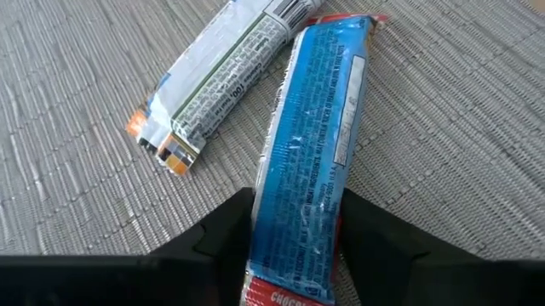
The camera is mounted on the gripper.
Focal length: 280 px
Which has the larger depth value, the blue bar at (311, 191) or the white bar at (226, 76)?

The white bar

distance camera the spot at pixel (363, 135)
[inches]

Around 4.3 in

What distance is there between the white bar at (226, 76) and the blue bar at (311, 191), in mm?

Around 69 mm

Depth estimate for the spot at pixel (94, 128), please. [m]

Around 0.126 m

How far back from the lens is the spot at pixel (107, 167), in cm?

Around 11.8 cm

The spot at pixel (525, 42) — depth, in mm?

Around 113 mm

